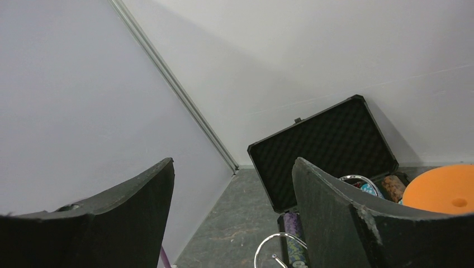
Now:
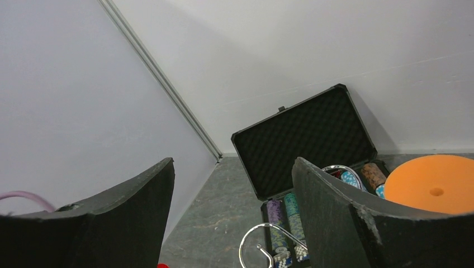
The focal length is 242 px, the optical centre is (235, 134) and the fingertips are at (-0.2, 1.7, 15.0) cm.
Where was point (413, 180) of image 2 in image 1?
[433, 189]
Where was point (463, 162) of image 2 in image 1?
out of view
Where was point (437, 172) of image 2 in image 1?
[459, 181]
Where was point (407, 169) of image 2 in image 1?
[427, 179]
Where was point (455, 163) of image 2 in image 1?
out of view
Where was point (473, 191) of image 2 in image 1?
out of view
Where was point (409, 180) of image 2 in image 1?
[429, 189]
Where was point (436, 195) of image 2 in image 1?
[459, 205]
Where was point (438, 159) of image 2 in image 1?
[459, 169]
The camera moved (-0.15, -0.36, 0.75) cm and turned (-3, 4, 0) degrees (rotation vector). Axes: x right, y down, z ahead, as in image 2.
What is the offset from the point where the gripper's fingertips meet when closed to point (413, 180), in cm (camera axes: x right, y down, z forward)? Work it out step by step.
Same point in image 1: (433, 189)
Lens distortion: small
With the camera's turn undone = (433, 189) rotated by (3, -4, 0) degrees = (405, 173)
Disparity in x = 405 - 413 = -8 px, too small to triangulate
Estimated depth ≈ 21.2 cm
Right of the camera ≈ 15.8 cm
Down from the camera ≈ 4.0 cm
From the fingertips = (right, down, depth) - fingertips = (15.8, 4.0, 21.2) - (-0.2, 1.7, 15.0) = (16.0, 2.3, 6.2) cm
Would closing now pinch that exact spot? no
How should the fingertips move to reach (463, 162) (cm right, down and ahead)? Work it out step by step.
Same point in image 1: out of view, so can't triangulate
Estimated depth ≈ 19.8 cm
Right of the camera = (x - centre x) * depth / focal length = (463 - 235) * 19.8 / 242 = 18.7 cm
Down from the camera = (y - centre y) * depth / focal length = (162 - 134) * 19.8 / 242 = 2.3 cm
From the fingertips = (right, down, depth) - fingertips = (18.7, 2.3, 19.8) - (-0.2, 1.7, 15.0) = (18.9, 0.6, 4.8) cm
Would closing now pinch that exact spot? no
